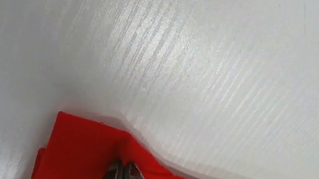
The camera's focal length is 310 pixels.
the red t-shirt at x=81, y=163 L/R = left
